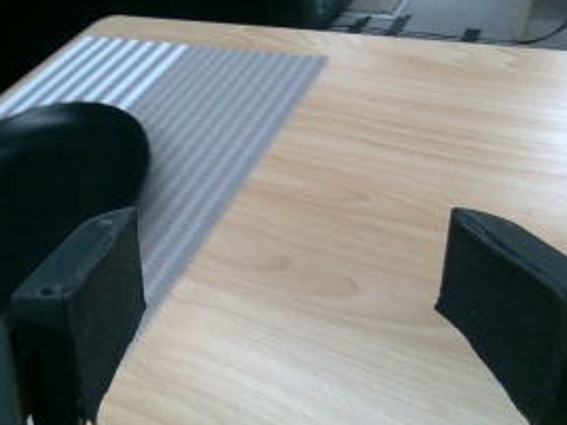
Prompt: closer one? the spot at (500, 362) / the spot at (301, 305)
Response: The spot at (500, 362).

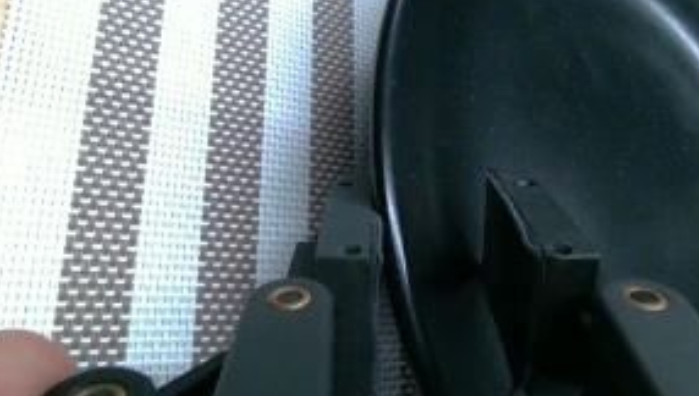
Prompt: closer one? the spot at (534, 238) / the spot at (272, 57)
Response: The spot at (534, 238).

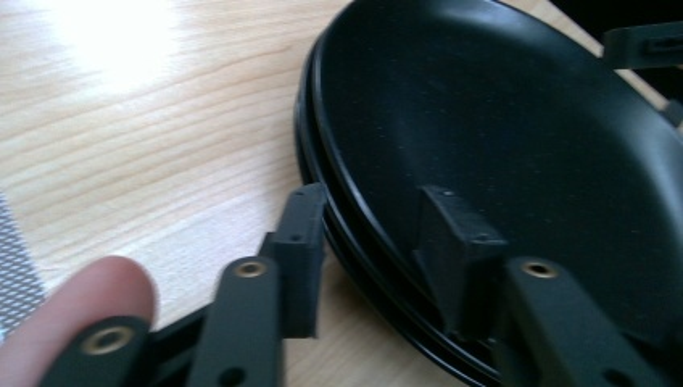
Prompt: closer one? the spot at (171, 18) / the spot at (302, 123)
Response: The spot at (302, 123).

